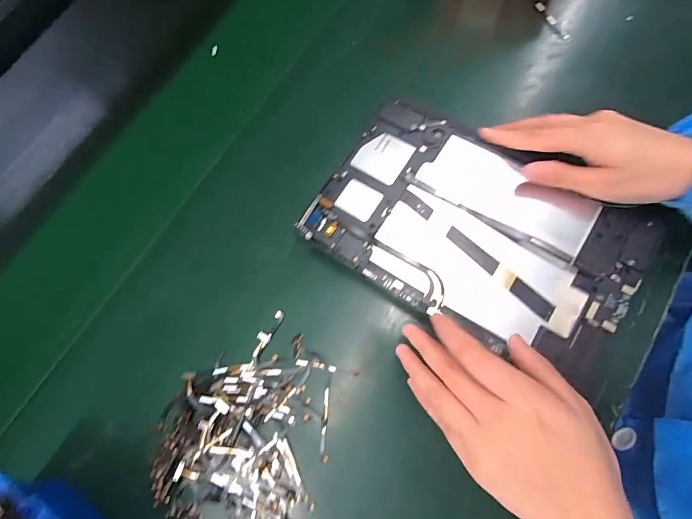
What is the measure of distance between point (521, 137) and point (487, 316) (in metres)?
0.157

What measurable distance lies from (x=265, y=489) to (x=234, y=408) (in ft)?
0.208

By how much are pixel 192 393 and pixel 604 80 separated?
0.481 m

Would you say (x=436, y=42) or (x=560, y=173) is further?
(x=436, y=42)

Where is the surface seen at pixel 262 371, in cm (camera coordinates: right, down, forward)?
(-6.8, 9.1, 31.5)

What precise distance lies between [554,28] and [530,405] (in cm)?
37.0

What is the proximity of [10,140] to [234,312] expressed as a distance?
371 mm

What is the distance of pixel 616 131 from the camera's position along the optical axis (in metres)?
0.279

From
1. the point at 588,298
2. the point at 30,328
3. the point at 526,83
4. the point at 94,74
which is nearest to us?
the point at 588,298

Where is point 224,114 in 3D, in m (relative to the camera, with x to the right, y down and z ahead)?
(-0.126, -0.151, 0.402)

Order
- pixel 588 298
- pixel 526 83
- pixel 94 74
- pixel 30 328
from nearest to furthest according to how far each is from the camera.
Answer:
pixel 588 298, pixel 30 328, pixel 526 83, pixel 94 74

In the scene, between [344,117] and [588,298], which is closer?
[588,298]

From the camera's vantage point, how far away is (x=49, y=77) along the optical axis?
0.445 m

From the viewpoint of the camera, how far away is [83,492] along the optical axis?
0.951 ft

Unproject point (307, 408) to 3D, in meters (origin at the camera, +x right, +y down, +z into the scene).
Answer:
(-0.030, 0.117, 0.303)

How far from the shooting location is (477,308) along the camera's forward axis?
1.179 feet

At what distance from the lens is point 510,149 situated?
31.7cm

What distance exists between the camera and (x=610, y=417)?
28.7 cm

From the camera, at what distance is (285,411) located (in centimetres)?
30.3

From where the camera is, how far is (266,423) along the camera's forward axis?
0.991 feet

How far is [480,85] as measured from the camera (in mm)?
410

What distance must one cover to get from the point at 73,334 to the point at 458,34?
18.89 inches

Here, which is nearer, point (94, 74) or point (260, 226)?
point (260, 226)
